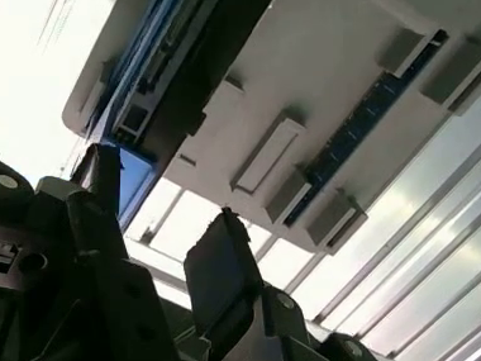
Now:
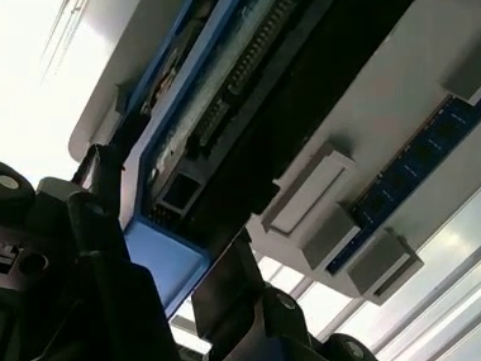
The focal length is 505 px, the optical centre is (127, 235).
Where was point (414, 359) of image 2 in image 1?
[371, 311]
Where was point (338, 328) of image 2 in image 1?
[301, 283]
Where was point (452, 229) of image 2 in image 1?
[397, 190]
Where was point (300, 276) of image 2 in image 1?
[267, 234]
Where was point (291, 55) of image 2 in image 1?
[206, 16]
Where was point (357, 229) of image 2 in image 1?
[309, 186]
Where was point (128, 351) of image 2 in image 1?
on the gripper
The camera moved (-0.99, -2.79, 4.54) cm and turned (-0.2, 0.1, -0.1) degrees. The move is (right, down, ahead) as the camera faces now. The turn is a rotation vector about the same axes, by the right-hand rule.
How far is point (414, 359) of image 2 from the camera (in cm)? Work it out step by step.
Same point in image 1: (371, 311)
Lens distortion: small
Without the rotation = (371, 311) rotated by (0.2, -0.1, 0.1) degrees = (370, 310)
Parallax in y = 310 - 359 = -49 px
Pixels from centre = 310 - 235 = 75 px
Depth = (focal length × move down - pixels from centre × move ahead) / parallax = (505 × (-2.79) - 75 × 4.54) / (-49) = (-1408.95 - 340.5) / (-49) = -1749.45 / (-49) = 35.7 cm
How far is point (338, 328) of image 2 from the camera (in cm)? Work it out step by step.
Same point in image 1: (301, 283)
Lens distortion: small
Without the rotation = (301, 283) rotated by (0.2, -0.1, 0.1) degrees = (300, 281)
Parallax in y = 281 - 328 = -47 px
Pixels from centre = 281 - 235 = 46 px
Depth = (focal length × move down - pixels from centre × move ahead) / parallax = (505 × (-2.79) - 46 × 4.54) / (-47) = (-1408.95 - 208.84) / (-47) = -1617.79 / (-47) = 34.4 cm
